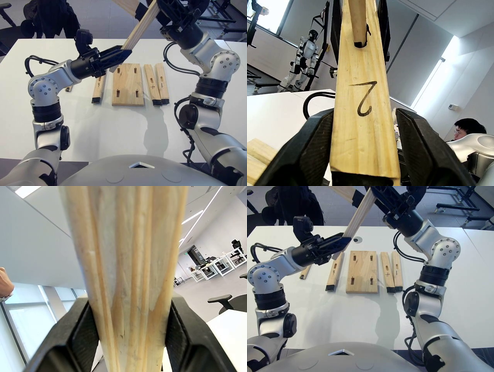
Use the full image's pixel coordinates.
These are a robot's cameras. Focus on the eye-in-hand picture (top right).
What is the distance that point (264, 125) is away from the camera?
413 millimetres

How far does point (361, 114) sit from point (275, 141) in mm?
439

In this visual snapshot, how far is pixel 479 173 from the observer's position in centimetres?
24.0

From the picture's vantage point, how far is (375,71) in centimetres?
9.6

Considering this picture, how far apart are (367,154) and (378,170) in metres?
0.010

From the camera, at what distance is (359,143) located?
7.2cm

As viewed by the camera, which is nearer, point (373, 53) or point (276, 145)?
point (373, 53)

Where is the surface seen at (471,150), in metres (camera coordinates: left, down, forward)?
(-0.221, 0.108, 0.256)

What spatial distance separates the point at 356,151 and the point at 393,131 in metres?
0.026

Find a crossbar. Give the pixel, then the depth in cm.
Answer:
[357, 19], 9.0 cm

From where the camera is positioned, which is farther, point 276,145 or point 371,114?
point 276,145

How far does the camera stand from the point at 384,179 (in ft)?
0.212

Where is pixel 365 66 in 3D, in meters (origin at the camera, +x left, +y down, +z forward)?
(0.004, -0.029, 0.097)

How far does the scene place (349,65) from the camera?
9.7 cm

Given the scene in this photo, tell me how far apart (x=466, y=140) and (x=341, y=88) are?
0.329 metres

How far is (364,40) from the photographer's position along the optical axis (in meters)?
0.101

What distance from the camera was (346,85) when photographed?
0.294ft
